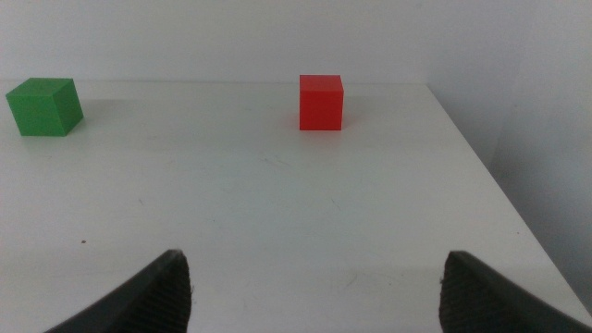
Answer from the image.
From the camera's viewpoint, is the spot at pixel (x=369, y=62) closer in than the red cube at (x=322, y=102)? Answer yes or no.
no
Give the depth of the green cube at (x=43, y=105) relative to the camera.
Depth: 46.1 centimeters.
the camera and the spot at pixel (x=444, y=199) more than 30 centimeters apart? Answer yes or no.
yes
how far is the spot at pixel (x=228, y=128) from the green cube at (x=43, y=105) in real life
Straight line: 20.1 centimeters.
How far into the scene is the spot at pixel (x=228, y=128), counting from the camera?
The spot at pixel (x=228, y=128) sits about 50.2 centimeters away.
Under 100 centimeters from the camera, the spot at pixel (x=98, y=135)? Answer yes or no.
yes
